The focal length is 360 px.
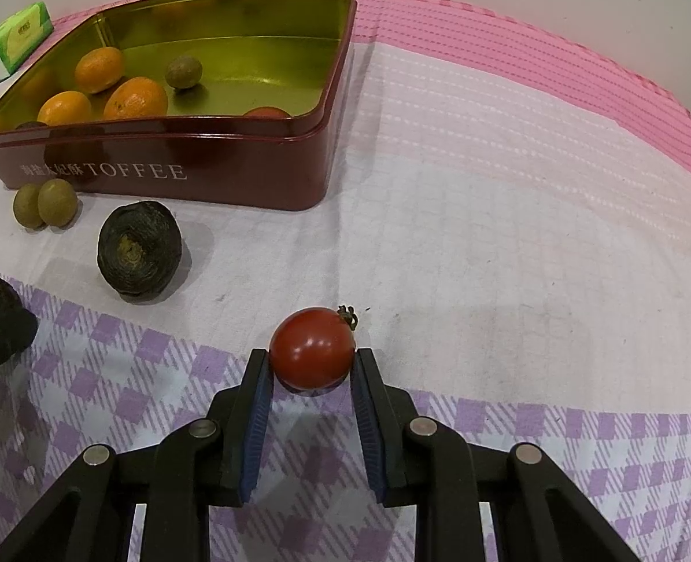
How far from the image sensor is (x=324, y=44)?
232mm

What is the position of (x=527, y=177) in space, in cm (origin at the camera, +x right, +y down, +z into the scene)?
(10.8, -5.9, 18.3)

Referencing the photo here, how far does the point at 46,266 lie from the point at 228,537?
0.156 meters

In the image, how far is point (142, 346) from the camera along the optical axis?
0.126m

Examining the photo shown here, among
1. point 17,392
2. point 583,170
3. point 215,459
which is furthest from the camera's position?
point 583,170

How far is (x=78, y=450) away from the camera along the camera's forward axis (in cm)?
10.3

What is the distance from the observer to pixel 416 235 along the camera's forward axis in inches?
6.23

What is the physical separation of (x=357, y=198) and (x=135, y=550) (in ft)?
0.597

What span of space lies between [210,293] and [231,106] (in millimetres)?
127

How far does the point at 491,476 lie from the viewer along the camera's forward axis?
0.069m

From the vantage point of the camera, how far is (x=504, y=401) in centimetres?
12.7

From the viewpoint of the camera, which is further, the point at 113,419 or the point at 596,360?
the point at 596,360

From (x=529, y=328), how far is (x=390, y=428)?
93 mm

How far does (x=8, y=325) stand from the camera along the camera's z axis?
100mm

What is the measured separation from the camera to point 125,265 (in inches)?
4.75

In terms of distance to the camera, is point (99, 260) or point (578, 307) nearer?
point (99, 260)

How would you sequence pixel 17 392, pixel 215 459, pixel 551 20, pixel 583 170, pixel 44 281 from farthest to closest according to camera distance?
pixel 551 20 > pixel 583 170 > pixel 44 281 > pixel 17 392 > pixel 215 459

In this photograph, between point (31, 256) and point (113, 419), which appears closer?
point (113, 419)

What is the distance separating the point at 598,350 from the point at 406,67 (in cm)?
22.0

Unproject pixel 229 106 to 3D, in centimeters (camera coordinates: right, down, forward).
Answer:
(-7.0, -10.9, 19.4)

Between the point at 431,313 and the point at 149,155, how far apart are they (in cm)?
13.8

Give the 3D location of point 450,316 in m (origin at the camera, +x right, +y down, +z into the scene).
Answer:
(0.043, 0.015, 0.142)

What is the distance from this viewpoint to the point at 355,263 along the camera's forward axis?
5.89 inches
